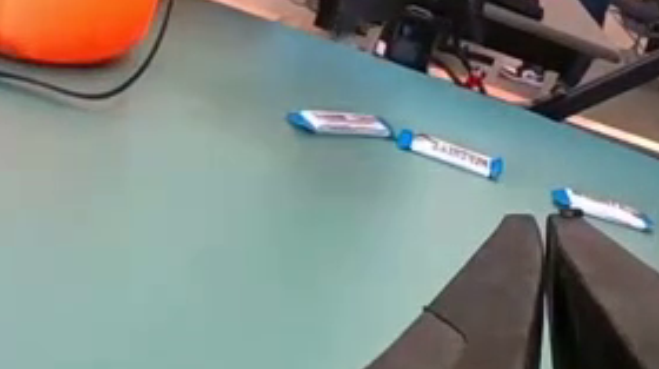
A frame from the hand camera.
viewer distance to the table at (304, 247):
48.4 centimetres
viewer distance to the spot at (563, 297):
8.7 centimetres
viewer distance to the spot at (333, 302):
44.2 centimetres
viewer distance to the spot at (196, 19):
80.5 centimetres
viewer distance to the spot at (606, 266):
8.3 centimetres
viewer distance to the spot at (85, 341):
36.9 centimetres
